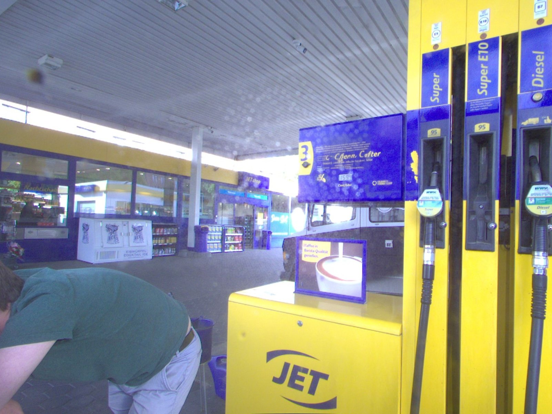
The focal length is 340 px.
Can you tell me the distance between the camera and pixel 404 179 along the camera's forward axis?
116 cm

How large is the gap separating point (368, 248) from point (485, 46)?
465 centimetres

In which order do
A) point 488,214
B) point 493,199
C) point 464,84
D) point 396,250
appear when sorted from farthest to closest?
point 396,250 → point 464,84 → point 493,199 → point 488,214

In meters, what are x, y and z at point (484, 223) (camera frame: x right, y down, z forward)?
(0.78, 0.06, 1.19)

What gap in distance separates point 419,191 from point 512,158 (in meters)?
0.28

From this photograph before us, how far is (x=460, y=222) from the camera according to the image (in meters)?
1.19

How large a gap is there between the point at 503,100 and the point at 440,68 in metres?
0.30

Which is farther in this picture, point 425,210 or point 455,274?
point 455,274

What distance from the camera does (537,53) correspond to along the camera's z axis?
46.1 inches

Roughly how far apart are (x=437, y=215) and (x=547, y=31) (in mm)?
616

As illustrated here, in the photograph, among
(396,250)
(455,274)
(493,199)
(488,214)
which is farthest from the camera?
(396,250)

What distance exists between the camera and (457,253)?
4555mm

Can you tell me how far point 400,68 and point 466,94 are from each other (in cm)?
23

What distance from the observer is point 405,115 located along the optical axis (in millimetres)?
1185

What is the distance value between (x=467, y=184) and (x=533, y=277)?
150 inches

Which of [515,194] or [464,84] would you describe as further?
[464,84]

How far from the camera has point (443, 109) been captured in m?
1.12

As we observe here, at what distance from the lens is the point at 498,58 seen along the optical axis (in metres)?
1.05

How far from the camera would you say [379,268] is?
5.34 m

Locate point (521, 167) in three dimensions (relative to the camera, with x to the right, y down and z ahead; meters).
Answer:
(0.80, -0.12, 1.04)

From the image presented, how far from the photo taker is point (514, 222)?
1049 mm

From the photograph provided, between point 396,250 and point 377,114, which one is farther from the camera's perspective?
point 396,250

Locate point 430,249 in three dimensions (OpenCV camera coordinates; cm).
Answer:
(232, 60, 482)
